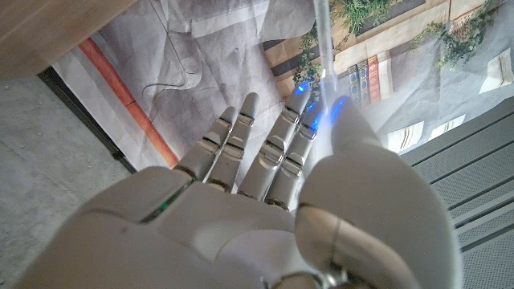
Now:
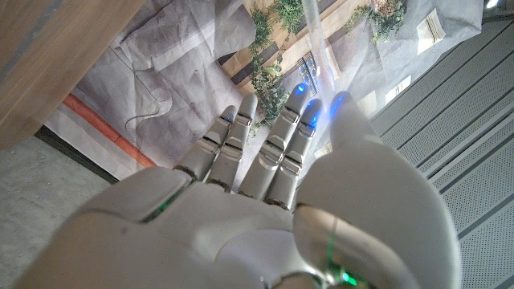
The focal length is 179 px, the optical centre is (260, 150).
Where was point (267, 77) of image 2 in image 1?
[312, 76]
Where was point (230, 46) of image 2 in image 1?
[281, 32]
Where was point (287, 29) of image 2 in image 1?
[348, 27]
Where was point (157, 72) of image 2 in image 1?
[193, 39]
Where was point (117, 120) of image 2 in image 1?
[135, 82]
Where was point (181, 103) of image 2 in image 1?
[210, 82]
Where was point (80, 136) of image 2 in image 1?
[89, 89]
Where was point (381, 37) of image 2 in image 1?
[448, 63]
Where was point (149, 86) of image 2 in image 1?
[181, 52]
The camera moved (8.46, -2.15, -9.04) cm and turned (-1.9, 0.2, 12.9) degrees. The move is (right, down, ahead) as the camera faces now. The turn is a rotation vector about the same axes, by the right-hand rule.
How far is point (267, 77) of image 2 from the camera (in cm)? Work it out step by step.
Same point in image 1: (312, 76)
Lens distortion: small, but non-square pixels can throw off triangulation
Depth by eye ≈ 64.3 cm
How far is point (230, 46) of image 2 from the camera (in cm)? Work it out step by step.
Same point in image 1: (281, 32)
Lens distortion: small, but non-square pixels can throw off triangulation
Depth by eye ≈ 60.9 cm
